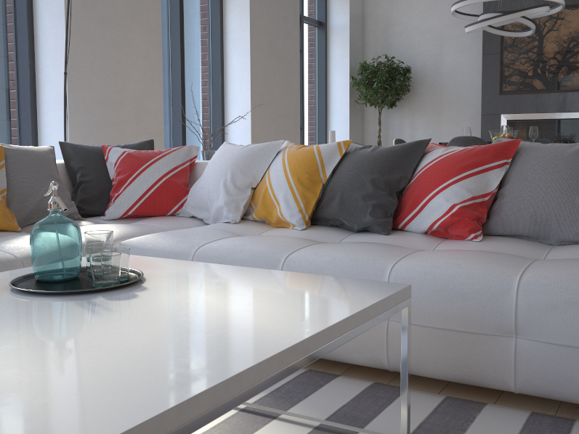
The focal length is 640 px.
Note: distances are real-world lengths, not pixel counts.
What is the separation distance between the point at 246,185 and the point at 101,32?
8.27ft

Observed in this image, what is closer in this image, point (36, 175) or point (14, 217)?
point (14, 217)

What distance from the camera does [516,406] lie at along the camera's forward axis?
197cm

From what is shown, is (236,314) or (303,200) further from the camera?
(303,200)

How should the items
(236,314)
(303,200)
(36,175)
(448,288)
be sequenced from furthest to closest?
(36,175), (303,200), (448,288), (236,314)

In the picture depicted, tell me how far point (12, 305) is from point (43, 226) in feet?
0.94

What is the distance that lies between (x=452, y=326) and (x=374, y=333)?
0.27 metres

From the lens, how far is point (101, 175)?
3568 millimetres

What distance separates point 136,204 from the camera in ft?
11.1

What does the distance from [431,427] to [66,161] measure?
2.62 m

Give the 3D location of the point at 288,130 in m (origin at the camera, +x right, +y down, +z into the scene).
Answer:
(-0.02, -0.99, 7.32)

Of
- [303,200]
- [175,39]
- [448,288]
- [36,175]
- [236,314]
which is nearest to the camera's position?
[236,314]

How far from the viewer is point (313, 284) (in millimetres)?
1671

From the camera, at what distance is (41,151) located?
335 centimetres

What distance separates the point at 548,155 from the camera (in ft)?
8.25

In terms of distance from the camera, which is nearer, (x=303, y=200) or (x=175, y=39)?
(x=303, y=200)

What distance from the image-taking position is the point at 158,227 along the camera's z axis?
3090 millimetres

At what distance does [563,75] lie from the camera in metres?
7.27

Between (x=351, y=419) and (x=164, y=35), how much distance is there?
16.8 ft

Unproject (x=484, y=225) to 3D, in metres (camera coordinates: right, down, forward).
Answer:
(0.80, 0.03, 2.59)

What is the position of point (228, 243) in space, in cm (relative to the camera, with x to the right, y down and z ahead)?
(-24, 10, 255)

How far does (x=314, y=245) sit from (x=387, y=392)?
0.65 m

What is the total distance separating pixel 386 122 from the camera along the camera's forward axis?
348 inches
